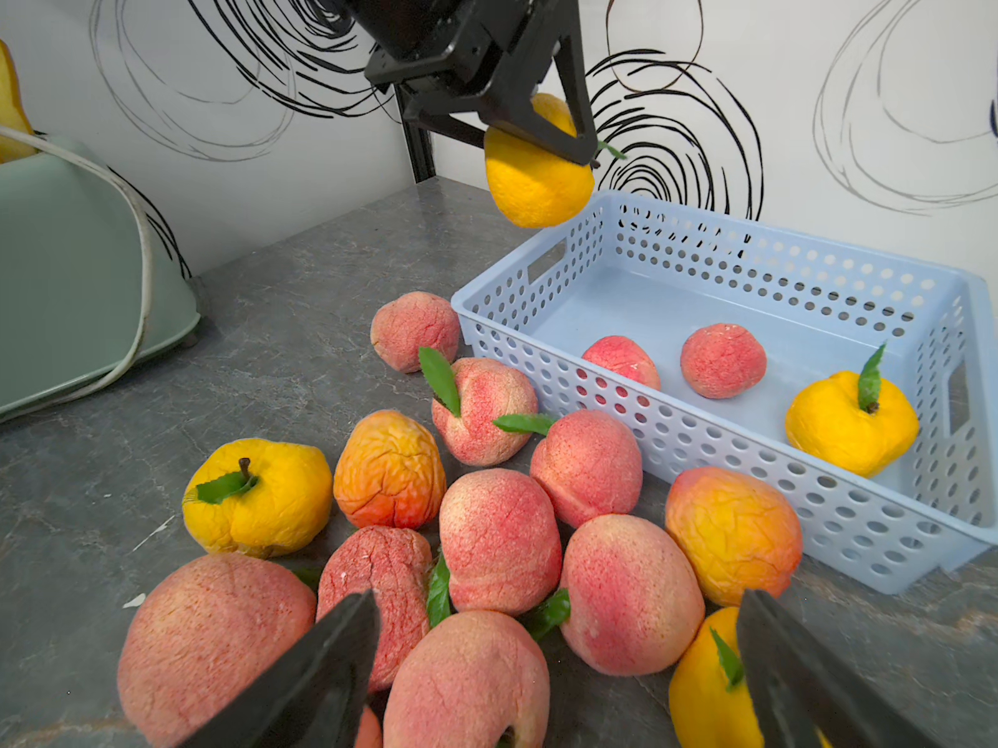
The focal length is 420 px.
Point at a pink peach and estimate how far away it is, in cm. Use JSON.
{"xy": [630, 627], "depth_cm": 17.8}
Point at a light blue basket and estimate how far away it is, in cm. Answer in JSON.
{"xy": [647, 271], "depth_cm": 48.2}
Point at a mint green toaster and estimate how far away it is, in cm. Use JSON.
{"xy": [60, 216], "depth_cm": 31.0}
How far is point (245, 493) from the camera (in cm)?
23.1
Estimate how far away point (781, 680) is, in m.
0.08
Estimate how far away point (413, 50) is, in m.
0.19
